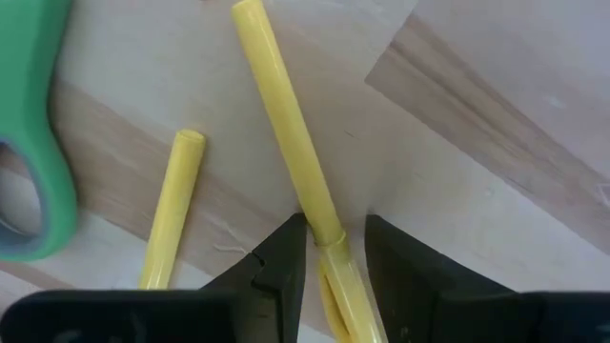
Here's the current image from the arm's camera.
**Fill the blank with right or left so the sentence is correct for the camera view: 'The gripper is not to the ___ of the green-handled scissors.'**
left

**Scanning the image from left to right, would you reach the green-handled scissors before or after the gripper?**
before

